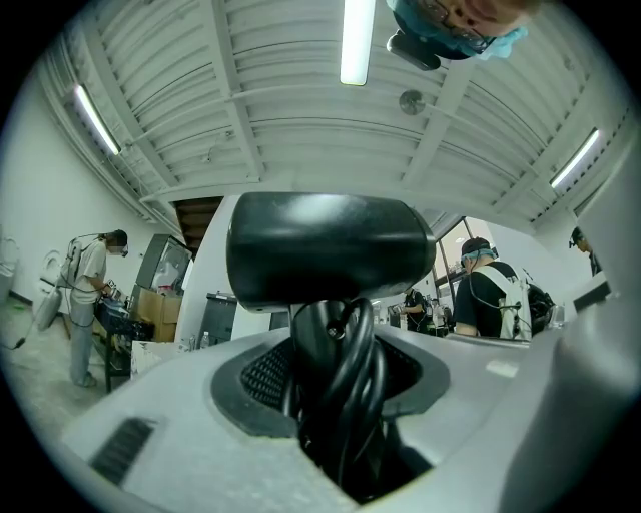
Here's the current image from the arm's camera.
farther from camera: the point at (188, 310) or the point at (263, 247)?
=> Farther: the point at (188, 310)
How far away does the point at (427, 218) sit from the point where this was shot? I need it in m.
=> It's roughly 5.22 m from the lens.
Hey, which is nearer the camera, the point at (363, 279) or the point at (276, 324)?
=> Pretty sure it's the point at (363, 279).
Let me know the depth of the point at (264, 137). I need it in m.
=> The point at (264, 137) sits about 1.37 m away.
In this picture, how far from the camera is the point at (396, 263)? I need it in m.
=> Somewhere near 0.09 m.
